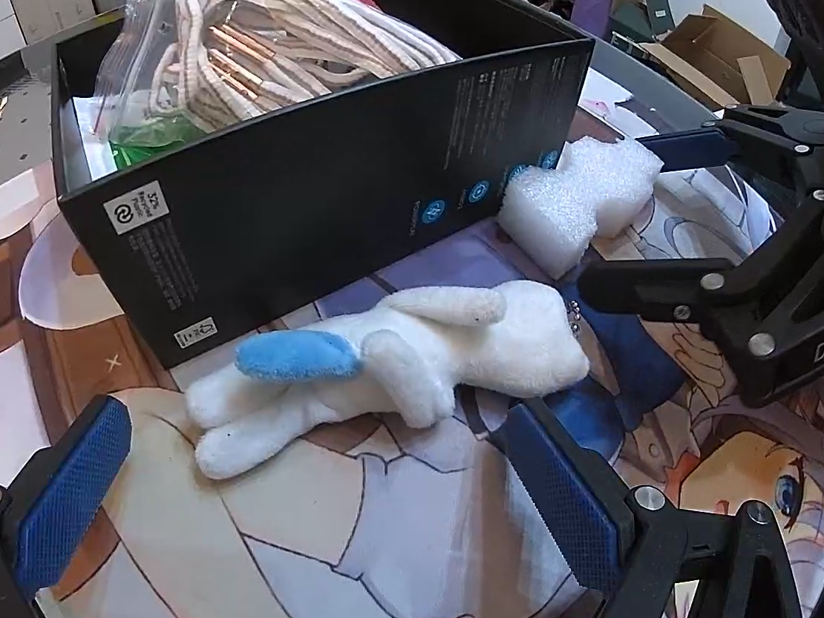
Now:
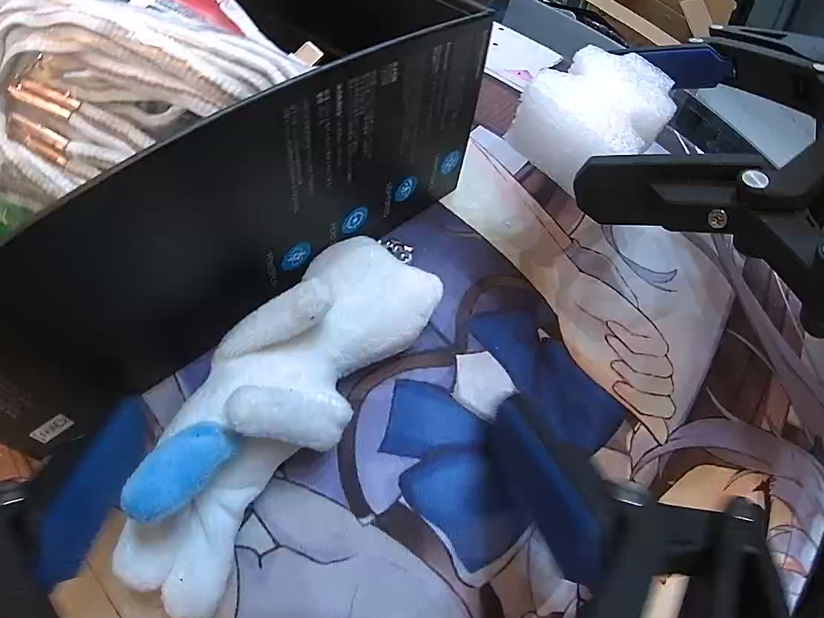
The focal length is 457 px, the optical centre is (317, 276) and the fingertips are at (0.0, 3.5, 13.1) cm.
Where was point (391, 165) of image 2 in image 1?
[512, 150]
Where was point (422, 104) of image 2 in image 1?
[540, 104]
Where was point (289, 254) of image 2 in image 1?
[429, 207]
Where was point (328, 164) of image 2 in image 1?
[474, 135]
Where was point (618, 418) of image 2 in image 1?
[679, 380]
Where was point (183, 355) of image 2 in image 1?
[324, 286]
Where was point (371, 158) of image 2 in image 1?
[501, 139]
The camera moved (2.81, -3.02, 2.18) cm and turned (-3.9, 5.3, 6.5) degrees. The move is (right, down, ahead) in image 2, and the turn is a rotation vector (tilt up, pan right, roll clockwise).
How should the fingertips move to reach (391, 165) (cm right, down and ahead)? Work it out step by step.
Match in image 1: (512, 150)
Lens distortion: too large to triangulate
Depth by eye ≈ 13.0 cm
Right of the camera ≈ 2.2 cm
Down from the camera ≈ -3.3 cm
From the fingertips = (right, down, depth) - fingertips = (2.2, -3.3, 13.0) - (0.0, 3.5, 13.1) = (2.2, -6.8, -0.1) cm
Between the fingers? no
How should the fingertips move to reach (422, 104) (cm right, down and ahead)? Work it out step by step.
Match in image 1: (540, 104)
Lens distortion: too large to triangulate
Depth by eye ≈ 11.7 cm
Right of the camera ≈ 2.9 cm
Down from the camera ≈ -4.7 cm
From the fingertips = (right, down, depth) - fingertips = (2.9, -4.7, 11.7) - (0.0, 3.5, 13.1) = (2.9, -8.2, -1.4) cm
Between the fingers? no
